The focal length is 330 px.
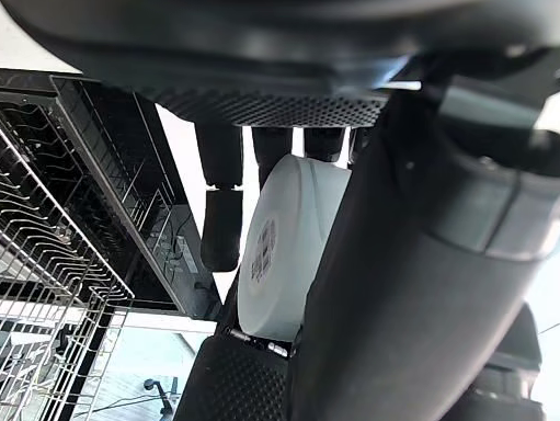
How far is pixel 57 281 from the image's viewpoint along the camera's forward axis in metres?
0.605

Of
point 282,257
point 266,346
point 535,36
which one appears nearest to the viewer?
point 535,36

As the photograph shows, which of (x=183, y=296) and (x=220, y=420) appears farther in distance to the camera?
(x=183, y=296)

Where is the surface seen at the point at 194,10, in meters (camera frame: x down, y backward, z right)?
(-0.024, -0.042, -0.010)

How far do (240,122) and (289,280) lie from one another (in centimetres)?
4.9

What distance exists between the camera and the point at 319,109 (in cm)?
9.0

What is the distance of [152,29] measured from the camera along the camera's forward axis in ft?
0.145

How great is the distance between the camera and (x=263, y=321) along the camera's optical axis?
10.2 centimetres

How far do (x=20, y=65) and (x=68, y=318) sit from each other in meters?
0.585

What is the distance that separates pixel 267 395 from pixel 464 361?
0.268ft

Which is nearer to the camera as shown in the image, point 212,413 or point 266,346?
point 212,413

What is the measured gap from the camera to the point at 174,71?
0.052 metres

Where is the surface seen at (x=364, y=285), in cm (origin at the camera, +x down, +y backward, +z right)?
(1.1, -4.8, 1.3)

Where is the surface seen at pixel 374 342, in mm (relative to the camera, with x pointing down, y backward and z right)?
(20, -48, 14)

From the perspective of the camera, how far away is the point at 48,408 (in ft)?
1.869

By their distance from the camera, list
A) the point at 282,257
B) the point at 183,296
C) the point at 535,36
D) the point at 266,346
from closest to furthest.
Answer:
the point at 535,36
the point at 282,257
the point at 266,346
the point at 183,296

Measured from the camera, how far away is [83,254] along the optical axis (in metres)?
0.565

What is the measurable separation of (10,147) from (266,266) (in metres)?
0.421

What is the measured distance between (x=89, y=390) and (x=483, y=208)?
2.557 ft

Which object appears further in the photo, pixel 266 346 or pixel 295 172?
pixel 266 346

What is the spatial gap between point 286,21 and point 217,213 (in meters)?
0.104

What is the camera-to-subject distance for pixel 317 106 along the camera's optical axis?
0.089 meters

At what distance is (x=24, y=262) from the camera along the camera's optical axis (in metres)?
0.569
